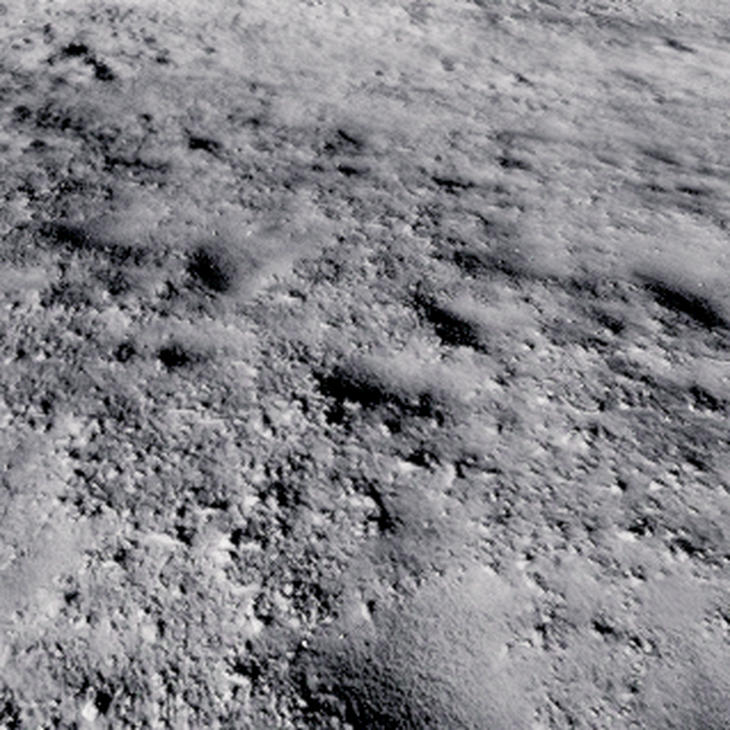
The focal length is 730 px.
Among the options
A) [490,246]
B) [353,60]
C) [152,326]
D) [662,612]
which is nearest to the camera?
[662,612]

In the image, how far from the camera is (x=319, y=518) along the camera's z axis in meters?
4.21

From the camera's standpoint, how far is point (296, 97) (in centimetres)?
1196

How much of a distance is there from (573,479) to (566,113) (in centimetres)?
812

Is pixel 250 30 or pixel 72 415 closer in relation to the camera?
pixel 72 415

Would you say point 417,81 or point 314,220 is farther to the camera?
point 417,81

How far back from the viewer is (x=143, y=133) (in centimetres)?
1047

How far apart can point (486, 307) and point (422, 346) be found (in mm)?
761

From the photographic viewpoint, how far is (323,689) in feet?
11.2

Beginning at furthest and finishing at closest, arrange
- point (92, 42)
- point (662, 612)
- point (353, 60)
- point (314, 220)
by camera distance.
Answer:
point (92, 42) → point (353, 60) → point (314, 220) → point (662, 612)

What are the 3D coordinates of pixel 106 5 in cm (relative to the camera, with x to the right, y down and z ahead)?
(-626, -896, 1860)

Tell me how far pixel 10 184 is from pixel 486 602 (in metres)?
7.63

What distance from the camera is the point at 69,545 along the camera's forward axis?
14.0 feet

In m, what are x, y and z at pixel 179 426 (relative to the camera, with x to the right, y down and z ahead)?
(-1.10, 0.34, 4.99)

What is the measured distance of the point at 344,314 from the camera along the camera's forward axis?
6.00 meters

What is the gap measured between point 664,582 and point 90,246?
19.6 ft

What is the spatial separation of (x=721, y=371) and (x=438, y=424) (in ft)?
6.81

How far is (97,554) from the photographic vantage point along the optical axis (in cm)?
419

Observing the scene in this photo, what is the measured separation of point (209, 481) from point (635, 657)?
248 cm

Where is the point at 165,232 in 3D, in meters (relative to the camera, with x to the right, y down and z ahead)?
(-1.88, -1.35, 7.60)

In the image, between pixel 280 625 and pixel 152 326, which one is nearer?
pixel 280 625

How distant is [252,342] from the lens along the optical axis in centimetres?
576

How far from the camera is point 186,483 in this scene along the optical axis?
455 centimetres
